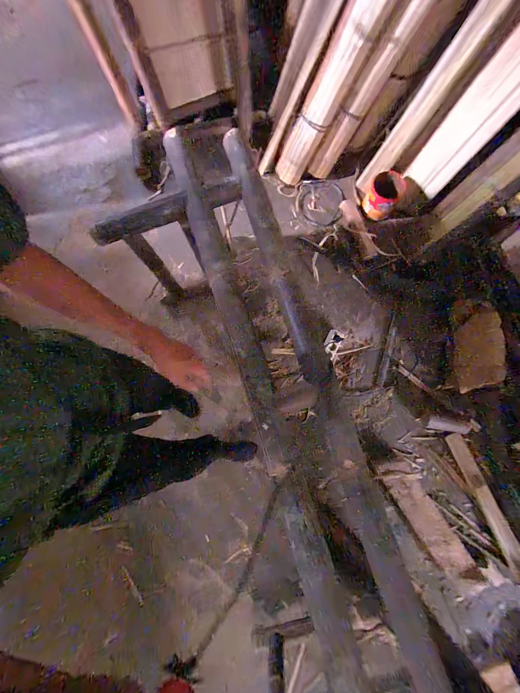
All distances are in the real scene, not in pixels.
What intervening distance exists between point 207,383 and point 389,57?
53.59 inches

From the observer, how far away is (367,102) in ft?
3.576

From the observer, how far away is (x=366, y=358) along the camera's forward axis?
50.47 inches

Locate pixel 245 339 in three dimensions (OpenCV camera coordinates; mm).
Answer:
(-65, -30, 1271)

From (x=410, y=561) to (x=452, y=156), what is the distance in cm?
161.6

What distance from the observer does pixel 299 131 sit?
1178 millimetres

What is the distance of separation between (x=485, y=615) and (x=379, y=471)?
2.224 ft

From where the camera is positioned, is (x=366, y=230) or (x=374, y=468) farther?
(x=366, y=230)

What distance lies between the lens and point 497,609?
3.578ft

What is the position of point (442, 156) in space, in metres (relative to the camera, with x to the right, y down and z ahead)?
(0.752, -0.784, 1.168)

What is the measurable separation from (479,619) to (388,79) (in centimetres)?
206.0

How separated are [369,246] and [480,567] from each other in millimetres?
1369

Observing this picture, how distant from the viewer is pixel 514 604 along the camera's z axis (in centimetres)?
106.7

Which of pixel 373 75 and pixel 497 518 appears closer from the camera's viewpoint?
pixel 373 75

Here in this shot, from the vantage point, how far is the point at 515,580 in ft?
3.413

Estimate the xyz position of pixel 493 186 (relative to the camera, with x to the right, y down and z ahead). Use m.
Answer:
(0.771, -0.528, 0.935)

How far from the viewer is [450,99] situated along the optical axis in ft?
3.449

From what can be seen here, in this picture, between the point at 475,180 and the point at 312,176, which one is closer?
the point at 475,180

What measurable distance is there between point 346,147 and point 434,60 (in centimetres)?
37.4

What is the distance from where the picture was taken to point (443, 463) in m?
1.158

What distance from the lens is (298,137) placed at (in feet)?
3.941
